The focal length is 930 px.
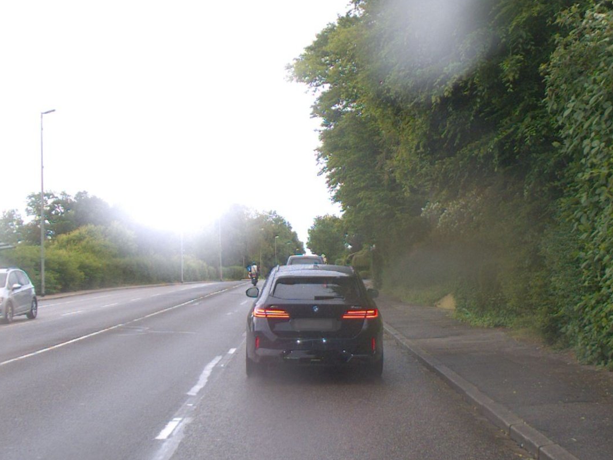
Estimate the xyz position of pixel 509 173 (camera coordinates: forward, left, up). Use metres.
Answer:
(13.68, -2.99, 0.80)

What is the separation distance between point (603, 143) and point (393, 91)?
4294 mm

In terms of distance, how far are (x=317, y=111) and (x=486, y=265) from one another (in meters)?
18.9

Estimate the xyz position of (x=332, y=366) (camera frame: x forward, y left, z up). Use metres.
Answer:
(11.66, -0.34, -1.64)

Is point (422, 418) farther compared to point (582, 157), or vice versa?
point (582, 157)

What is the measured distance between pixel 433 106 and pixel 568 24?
10.9 feet

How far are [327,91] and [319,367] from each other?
34.0 meters

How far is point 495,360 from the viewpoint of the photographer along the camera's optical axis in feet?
44.2

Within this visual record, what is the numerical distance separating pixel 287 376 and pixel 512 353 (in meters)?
4.60

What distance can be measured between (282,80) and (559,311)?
27319 mm

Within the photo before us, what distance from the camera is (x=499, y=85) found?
13.1 metres

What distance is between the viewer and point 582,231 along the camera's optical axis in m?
12.2

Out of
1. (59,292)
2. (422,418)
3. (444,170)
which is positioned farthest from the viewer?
(59,292)

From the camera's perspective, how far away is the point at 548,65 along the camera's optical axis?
12.4 m

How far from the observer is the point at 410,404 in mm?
10268

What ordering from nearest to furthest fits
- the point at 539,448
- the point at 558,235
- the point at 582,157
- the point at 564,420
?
the point at 539,448
the point at 564,420
the point at 582,157
the point at 558,235

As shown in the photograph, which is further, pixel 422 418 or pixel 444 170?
pixel 444 170

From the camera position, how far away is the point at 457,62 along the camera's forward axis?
12983 millimetres

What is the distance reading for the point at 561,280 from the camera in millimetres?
13143

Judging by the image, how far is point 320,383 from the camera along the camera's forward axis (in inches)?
460

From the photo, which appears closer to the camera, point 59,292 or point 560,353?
point 560,353

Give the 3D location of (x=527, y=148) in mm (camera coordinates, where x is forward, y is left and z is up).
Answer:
(13091, -3124, 1102)

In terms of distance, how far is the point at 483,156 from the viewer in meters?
13.7
